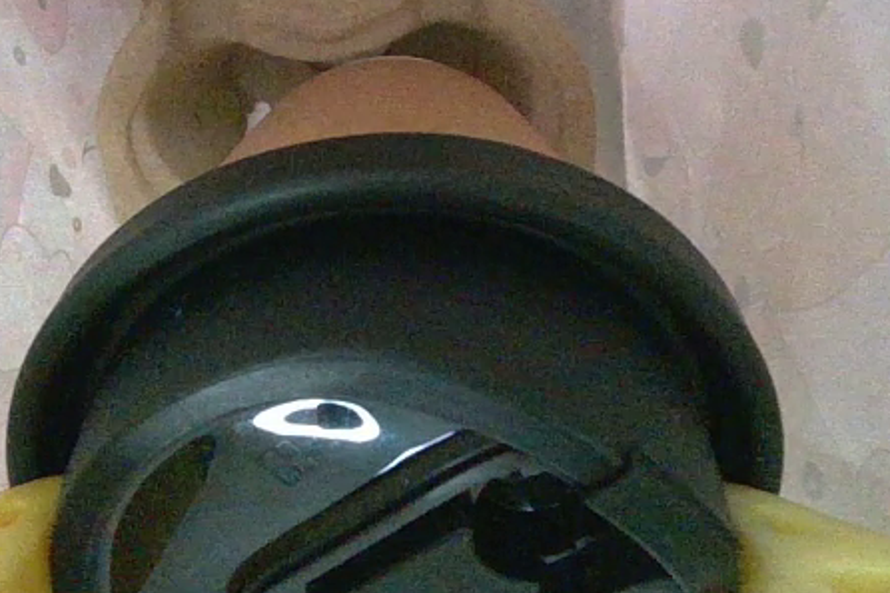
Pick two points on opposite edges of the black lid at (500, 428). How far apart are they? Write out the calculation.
True size ~ 8.4 cm
Opposite edges: (10, 428), (779, 428)
Size in the image = 779 - 10 = 769 px
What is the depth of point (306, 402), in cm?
6.6
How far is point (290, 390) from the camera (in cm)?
6.4
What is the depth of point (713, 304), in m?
0.078
